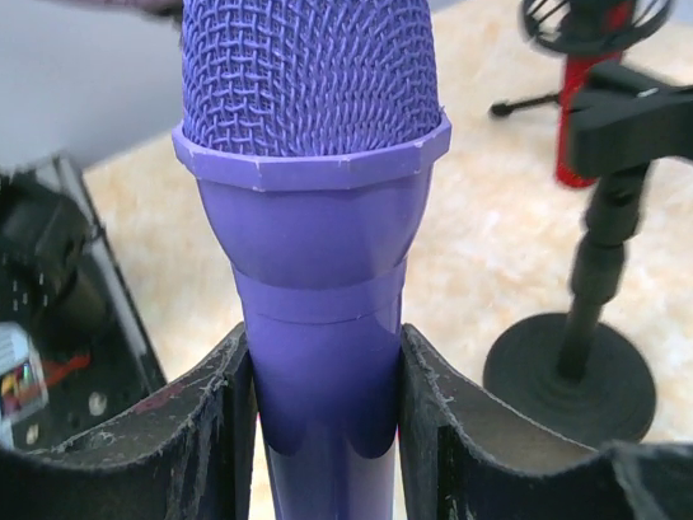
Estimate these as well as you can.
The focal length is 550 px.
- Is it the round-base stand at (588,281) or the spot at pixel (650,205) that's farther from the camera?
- The spot at pixel (650,205)
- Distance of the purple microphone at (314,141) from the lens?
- Around 8.5 centimetres
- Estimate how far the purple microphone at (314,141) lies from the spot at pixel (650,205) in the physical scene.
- Around 47.5 centimetres
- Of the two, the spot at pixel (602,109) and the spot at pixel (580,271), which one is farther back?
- The spot at pixel (580,271)
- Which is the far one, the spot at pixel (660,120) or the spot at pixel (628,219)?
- The spot at pixel (628,219)
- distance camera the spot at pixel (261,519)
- Around 35.1 centimetres
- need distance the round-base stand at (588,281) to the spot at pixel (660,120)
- Around 10.2 centimetres
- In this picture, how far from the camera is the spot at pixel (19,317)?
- Around 39.1 centimetres
